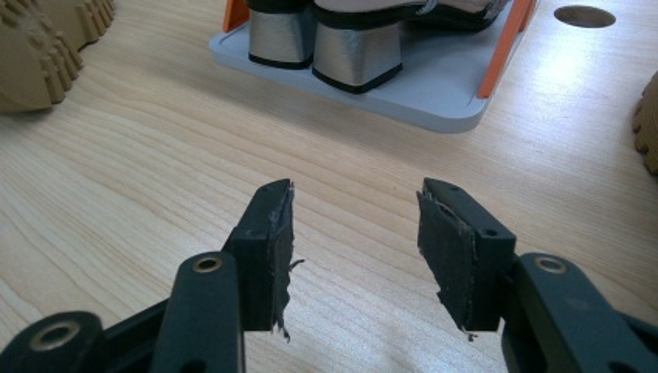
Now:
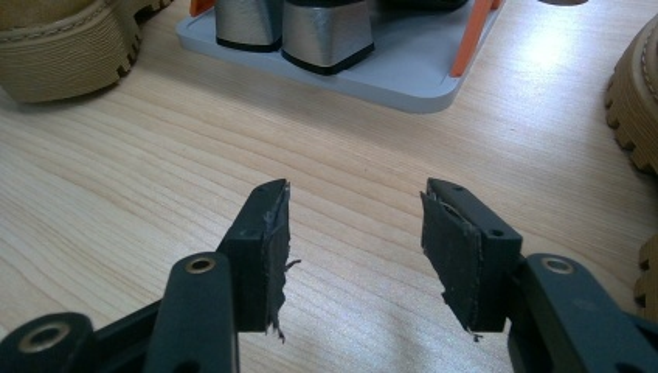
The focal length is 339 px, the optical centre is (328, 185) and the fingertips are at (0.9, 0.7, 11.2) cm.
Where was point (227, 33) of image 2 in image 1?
[260, 50]
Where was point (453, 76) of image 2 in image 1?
[481, 98]
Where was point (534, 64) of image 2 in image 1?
[560, 86]
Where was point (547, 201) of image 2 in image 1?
[575, 224]
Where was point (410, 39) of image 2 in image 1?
[437, 59]
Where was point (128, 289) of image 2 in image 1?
[146, 289]
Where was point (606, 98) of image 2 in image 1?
[634, 123]
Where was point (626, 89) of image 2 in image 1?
[655, 114]
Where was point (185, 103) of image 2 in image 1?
[219, 117]
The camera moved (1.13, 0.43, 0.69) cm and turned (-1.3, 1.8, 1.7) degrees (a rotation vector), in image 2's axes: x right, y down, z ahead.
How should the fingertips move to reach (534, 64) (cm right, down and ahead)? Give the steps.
In image 1: (560, 86)
Lens distortion: small
With the camera's turn undone = (560, 86) rotated by (1.3, -1.8, -1.7) degrees = (543, 73)
Disparity in x = 543 − 534 = 9 px, too small to triangulate
Estimated depth ≈ 24.0 cm
Right of the camera ≈ 14.8 cm
Down from the camera ≈ -8.7 cm
From the fingertips = (right, down, depth) − fingertips = (14.8, -8.7, 24.0) − (0.9, 0.7, 11.2) = (13.9, -9.4, 12.8) cm
Is that point where the fingertips would close? no
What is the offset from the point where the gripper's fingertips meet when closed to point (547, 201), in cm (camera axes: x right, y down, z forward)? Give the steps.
In image 1: (575, 224)
Lens distortion: small, but the shift is too small to rely on once the turn is undone
Estimated depth ≈ 16.6 cm
Right of the camera = (x − centre x) × depth / focal length = (547 − 328) × 16.6 / 339 = 10.7 cm
Down from the camera = (y − centre y) × depth / focal length = (201 − 185) × 16.6 / 339 = 0.8 cm
From the fingertips = (right, down, depth) − fingertips = (10.7, 0.8, 16.6) − (0.9, 0.7, 11.2) = (9.8, 0.1, 5.4) cm
Is that point where the fingertips would close? no
